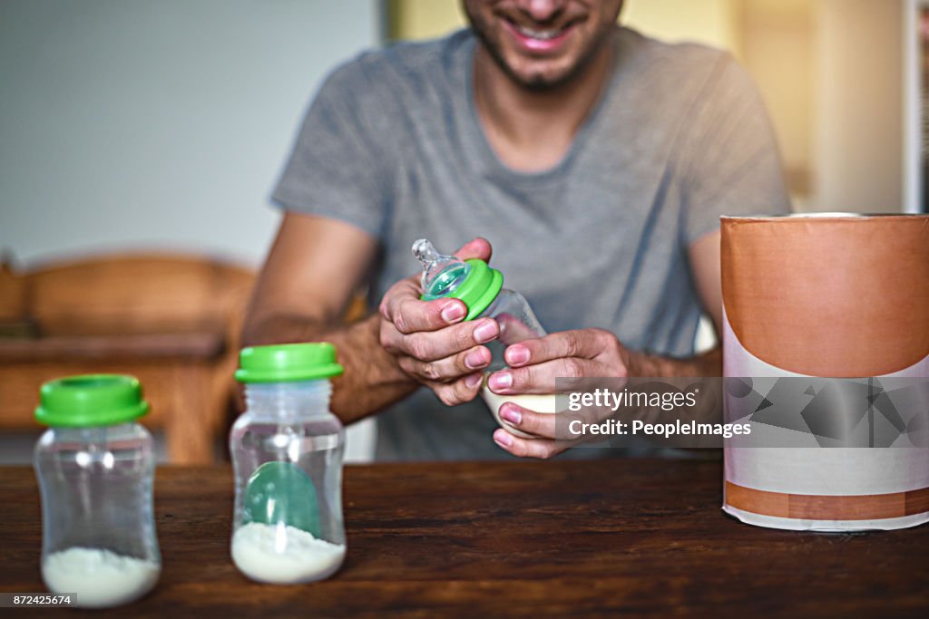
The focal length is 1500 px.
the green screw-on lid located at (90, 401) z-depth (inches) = 31.1
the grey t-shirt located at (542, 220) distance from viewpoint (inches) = 57.4
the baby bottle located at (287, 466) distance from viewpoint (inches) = 34.0
